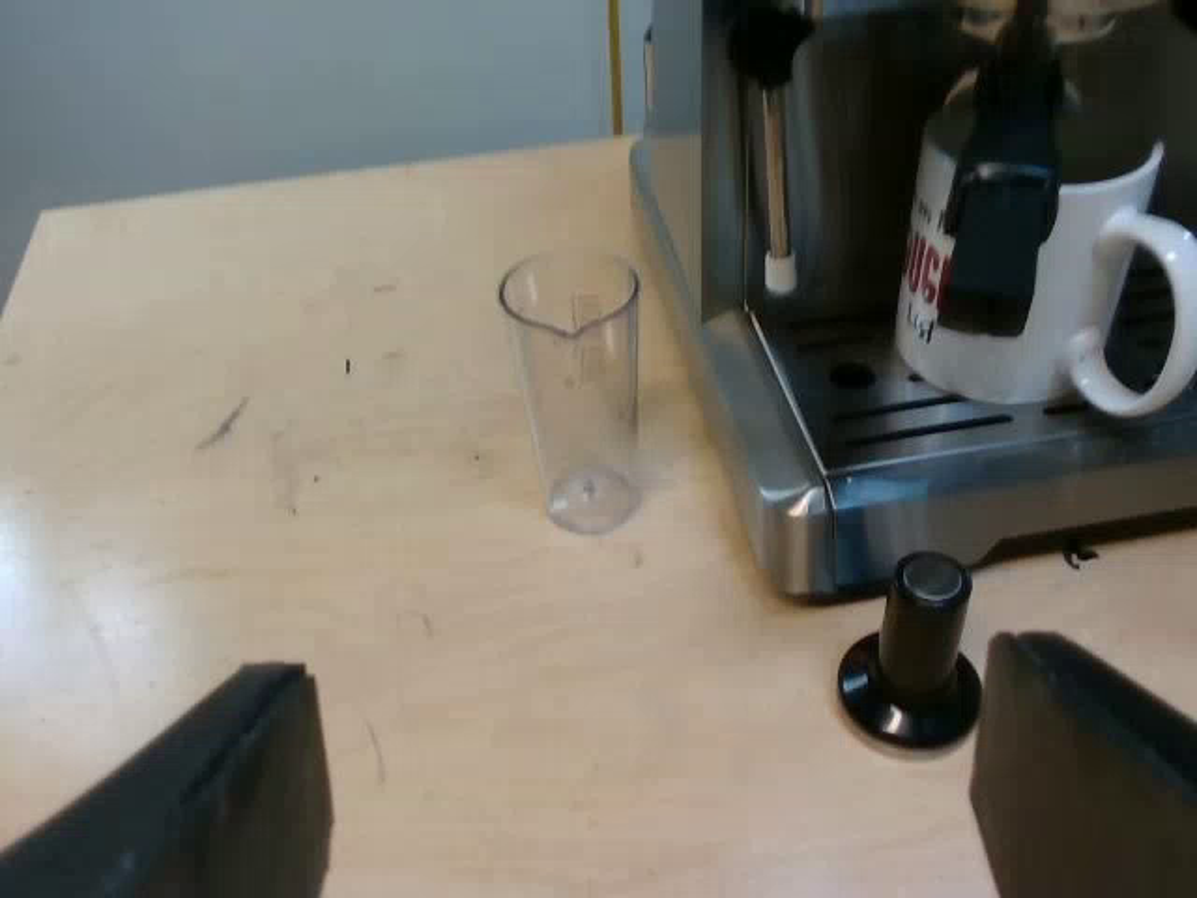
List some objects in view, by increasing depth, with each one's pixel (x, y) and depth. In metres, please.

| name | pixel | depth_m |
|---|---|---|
| white mug | [1098, 225] | 0.384 |
| black coffee tamper | [908, 683] | 0.385 |
| silver espresso machine | [775, 165] | 0.430 |
| clear plastic measuring cup | [571, 317] | 0.434 |

